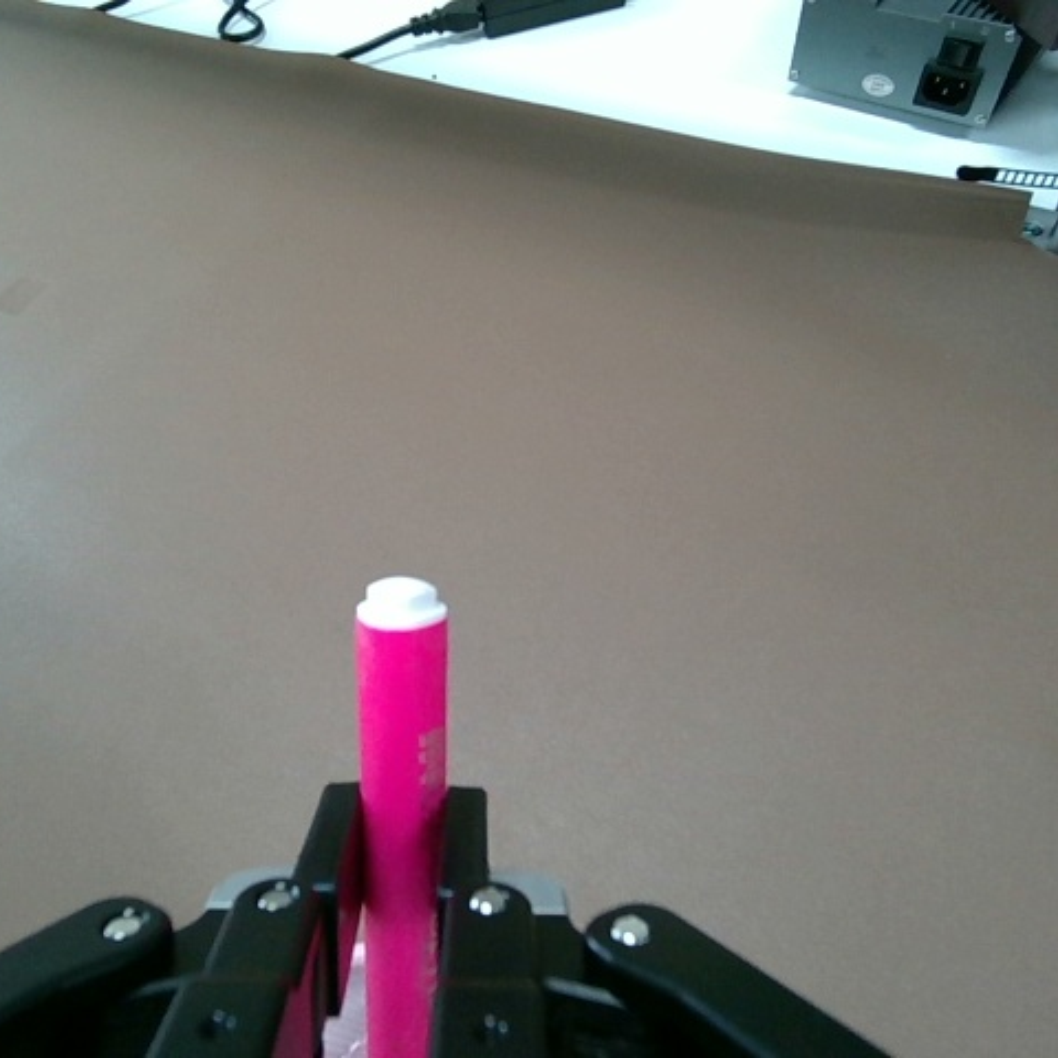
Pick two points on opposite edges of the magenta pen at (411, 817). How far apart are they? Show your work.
Actual size ≈ 1.3 cm
Endpoints: (364, 817), (441, 817)
Apparent size = 441 − 364 = 77 px
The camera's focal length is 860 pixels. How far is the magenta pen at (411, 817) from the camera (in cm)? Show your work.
Distance = focal length × actual size / apparent size = 860 × 1.3 / 77 = 14.5 cm
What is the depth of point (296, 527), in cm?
38.0
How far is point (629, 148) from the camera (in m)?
0.513
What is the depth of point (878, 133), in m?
0.500
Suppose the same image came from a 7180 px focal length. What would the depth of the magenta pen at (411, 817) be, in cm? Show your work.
Distance = focal length × actual size / apparent size = 7180 × 1.3 / 77 = 121.2 cm
